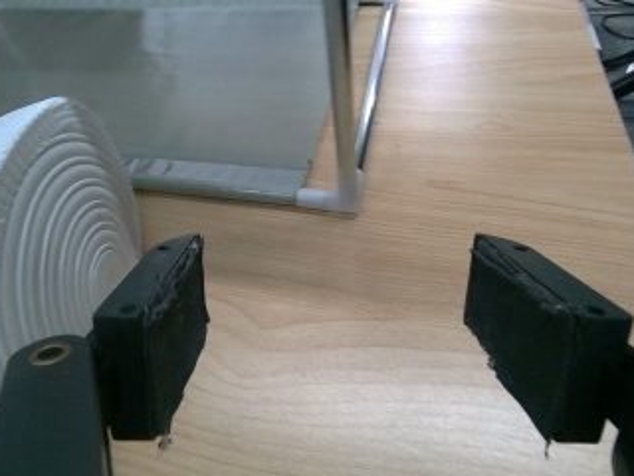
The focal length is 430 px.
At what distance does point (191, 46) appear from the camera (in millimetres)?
374

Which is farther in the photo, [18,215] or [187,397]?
[187,397]

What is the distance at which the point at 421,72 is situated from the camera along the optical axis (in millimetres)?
328

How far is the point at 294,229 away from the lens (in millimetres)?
245

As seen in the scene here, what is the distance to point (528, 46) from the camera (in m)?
0.338

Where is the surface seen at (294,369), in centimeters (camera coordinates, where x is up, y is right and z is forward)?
(-6.0, -1.1, 19.5)

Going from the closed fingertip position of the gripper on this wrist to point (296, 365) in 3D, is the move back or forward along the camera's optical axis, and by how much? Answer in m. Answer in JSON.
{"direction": "forward", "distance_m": 0.083}

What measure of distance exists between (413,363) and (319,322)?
0.047m

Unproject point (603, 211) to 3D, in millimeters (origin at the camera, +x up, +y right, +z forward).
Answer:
(14, 154, 237)

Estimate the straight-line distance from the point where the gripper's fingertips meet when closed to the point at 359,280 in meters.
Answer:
0.111

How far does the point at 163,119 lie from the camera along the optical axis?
0.312 metres

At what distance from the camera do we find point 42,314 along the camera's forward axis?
0.139 metres

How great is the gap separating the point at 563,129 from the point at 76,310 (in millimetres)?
291

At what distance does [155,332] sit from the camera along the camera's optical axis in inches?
2.65

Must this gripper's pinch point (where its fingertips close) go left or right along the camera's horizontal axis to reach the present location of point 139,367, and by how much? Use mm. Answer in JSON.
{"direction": "left", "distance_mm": 31}

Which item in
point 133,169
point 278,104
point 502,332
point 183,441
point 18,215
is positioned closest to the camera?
point 502,332

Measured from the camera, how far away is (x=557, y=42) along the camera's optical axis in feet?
1.115

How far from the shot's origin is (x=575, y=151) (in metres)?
0.266

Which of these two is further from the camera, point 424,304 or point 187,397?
point 424,304

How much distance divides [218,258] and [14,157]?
11.5cm

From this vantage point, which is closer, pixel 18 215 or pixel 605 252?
pixel 18 215

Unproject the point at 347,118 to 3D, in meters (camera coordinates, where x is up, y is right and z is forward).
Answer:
(0.055, 0.014, 0.197)

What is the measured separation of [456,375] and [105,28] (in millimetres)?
437

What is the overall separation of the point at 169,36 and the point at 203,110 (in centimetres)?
12.7

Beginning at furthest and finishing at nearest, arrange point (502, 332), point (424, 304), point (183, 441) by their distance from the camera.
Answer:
point (424, 304)
point (183, 441)
point (502, 332)

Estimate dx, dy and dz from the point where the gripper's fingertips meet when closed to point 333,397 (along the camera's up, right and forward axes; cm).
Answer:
(-6.3, 0.3, 7.4)

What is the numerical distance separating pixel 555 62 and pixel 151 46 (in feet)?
1.095
